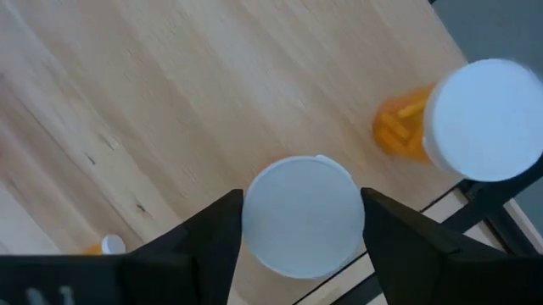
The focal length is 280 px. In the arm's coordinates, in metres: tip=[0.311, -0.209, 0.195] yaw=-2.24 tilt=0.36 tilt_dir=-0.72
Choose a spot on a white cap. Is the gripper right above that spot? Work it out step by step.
White cap: pixel (302, 217)
Going straight down, the gripper lands at: (301, 201)
Error right in the image ≈ -0.002 m
Error up in the image ≈ -0.003 m
Image right, in the arm's axes = (cos(yaw), sin(yaw)) = (cos(-2.24), sin(-2.24)) = (-0.620, -0.784)
Image up, in the arm's axes = (-sin(yaw), cos(yaw)) = (0.784, -0.620)
Move = error right · image right + error up · image up = -0.002 · (-0.620, -0.784) + (-0.003) · (0.784, -0.620) = (-0.001, 0.003) m
Target = tip + move = (0.311, -0.209) + (-0.001, 0.003) = (0.310, -0.206) m
Length of the move = √((-0.001)² + 0.003²) = 0.003 m
Lined up (within 0.02 m)? 0.003 < 0.02, so yes
